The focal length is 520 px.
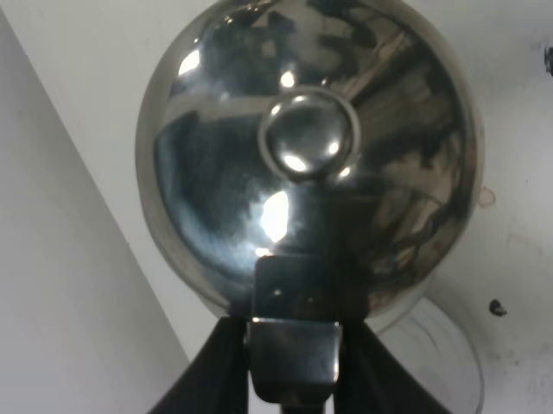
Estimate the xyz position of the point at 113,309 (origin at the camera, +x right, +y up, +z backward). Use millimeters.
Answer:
(-145, -93, -477)

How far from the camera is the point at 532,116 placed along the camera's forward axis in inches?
8.33

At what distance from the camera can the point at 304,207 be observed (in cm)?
9.8

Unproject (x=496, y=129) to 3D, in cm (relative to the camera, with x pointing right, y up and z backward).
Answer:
(9.3, 3.2, -22.2)

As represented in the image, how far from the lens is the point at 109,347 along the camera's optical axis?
0.47m

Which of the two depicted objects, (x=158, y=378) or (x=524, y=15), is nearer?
(x=524, y=15)

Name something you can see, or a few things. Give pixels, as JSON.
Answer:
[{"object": "pale round dish", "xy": [450, 354]}]

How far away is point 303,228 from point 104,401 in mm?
415

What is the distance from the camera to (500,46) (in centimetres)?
21.1

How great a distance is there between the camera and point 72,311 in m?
0.45

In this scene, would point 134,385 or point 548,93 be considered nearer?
point 548,93

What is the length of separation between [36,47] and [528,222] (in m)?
0.37

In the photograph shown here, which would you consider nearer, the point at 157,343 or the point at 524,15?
the point at 524,15

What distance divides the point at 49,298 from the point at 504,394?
34.8 cm

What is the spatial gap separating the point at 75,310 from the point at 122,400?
0.09m

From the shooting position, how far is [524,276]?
0.23m

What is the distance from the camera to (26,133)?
454mm

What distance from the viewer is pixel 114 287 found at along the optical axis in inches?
19.03
